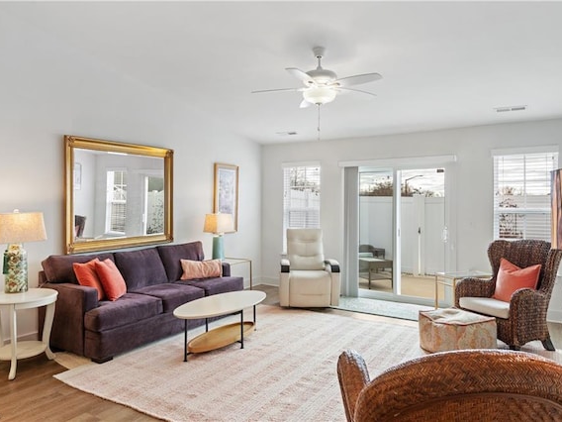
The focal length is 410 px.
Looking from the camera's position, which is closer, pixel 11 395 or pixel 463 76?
pixel 11 395

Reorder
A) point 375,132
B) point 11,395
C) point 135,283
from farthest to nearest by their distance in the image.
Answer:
1. point 375,132
2. point 135,283
3. point 11,395

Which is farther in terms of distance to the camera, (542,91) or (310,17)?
(542,91)

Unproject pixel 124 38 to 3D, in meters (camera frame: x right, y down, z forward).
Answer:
(-1.52, -1.67, 3.93)

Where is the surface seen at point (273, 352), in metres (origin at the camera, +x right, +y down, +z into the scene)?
(-0.07, 1.33, 3.85)

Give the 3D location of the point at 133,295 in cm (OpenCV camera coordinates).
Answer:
(-153, 87, 418)

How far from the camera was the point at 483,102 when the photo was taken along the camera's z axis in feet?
15.0

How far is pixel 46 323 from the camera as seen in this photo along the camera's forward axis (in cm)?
360

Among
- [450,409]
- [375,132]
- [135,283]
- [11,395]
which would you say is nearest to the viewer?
[450,409]

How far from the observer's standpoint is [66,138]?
424 centimetres

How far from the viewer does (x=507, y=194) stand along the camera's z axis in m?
5.18

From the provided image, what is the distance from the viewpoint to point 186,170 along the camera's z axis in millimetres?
5763

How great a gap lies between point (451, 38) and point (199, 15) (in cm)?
207

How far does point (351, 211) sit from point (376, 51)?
3.07 metres

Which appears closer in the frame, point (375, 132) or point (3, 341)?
point (3, 341)

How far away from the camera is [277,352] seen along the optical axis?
152 inches

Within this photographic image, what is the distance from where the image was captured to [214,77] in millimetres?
4605

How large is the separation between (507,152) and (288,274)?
3.15 metres

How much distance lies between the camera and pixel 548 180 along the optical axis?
501 cm

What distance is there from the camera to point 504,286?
4.18m

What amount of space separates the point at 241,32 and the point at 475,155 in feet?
11.4

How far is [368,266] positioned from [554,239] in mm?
4654

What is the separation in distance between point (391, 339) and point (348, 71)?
2.76m
